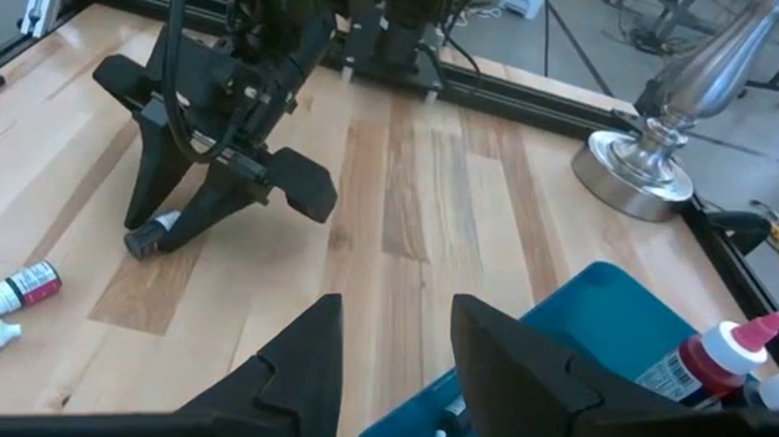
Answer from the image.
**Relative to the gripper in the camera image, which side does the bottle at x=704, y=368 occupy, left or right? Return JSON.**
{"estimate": "right"}

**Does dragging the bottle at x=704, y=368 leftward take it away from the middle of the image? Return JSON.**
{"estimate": "no"}

